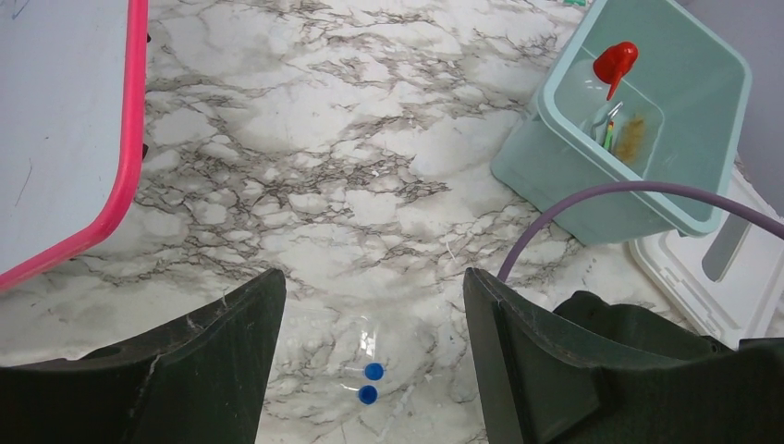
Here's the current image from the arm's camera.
### How far ahead along the tool axis is the whiteboard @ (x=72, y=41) from the TCP? (in centimeters)
approx. 10.5 cm

### Report the distance the blue cap @ (x=373, y=369) lies ahead of the fingertips along the gripper's heading. (in centimeters)
approx. 3.0 cm

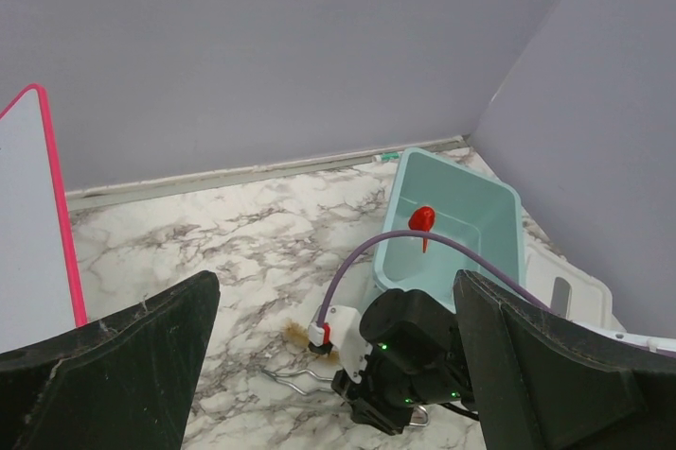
### How far ahead along the tool axis is the pink-edged whiteboard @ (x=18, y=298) from the TCP? (in centimeters)
approx. 8.3 cm

